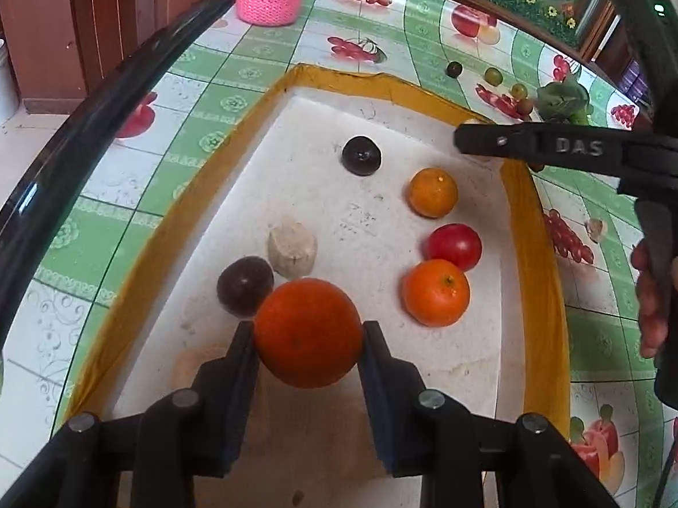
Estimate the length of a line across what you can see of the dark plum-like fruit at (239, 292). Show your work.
Actual size ~ 2.9 cm
Endpoints: (226, 311), (263, 258)
Size in pixels = sqrt((263 - 226)**2 + (311 - 258)**2) = 65 px
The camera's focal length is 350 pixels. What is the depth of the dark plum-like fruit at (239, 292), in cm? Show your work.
Depth = focal length * actual size / size in pixels = 350 * 2.9 / 65 = 15.6 cm
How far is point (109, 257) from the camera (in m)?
0.166
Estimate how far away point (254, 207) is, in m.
0.198
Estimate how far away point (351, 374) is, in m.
0.155
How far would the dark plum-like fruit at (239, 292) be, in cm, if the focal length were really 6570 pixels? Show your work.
Depth = focal length * actual size / size in pixels = 6570 * 2.9 / 65 = 293.1 cm
